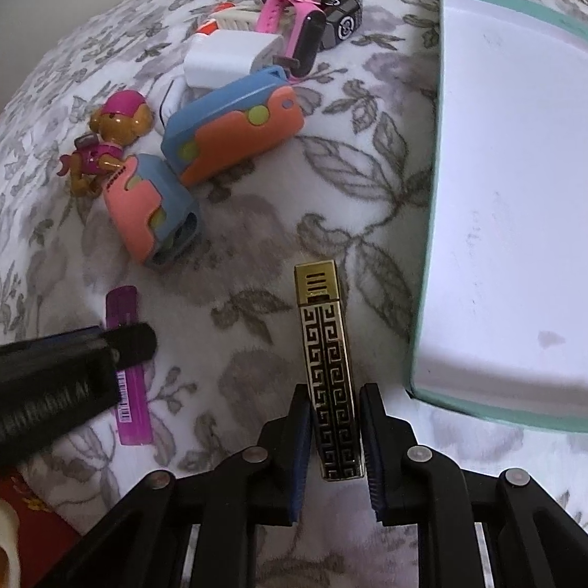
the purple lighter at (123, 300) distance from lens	13.7 centimeters
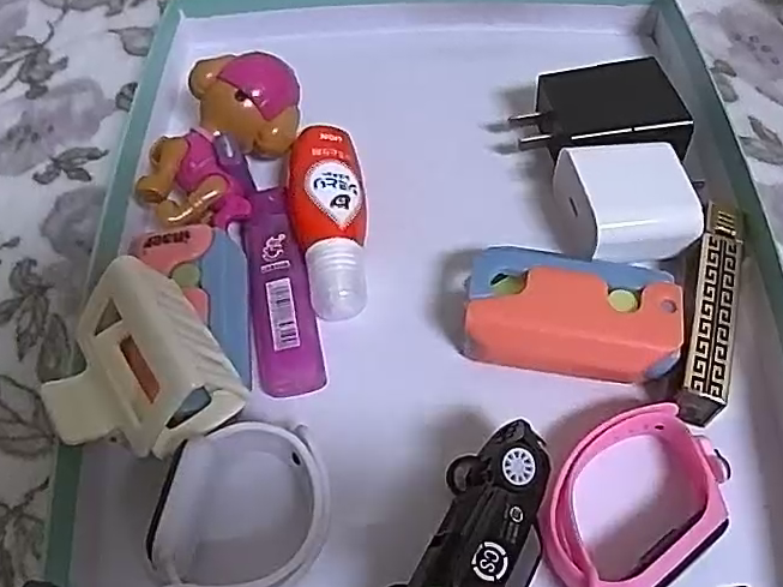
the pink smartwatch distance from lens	20.9 centimeters
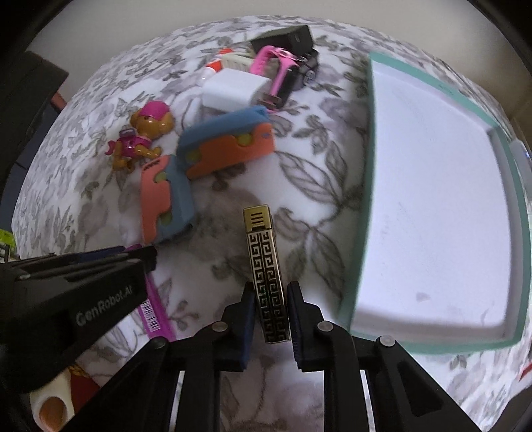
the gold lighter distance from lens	10.6 centimeters
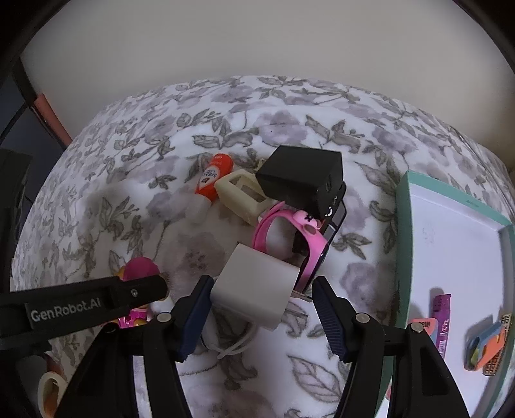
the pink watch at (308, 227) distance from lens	11.8 centimeters
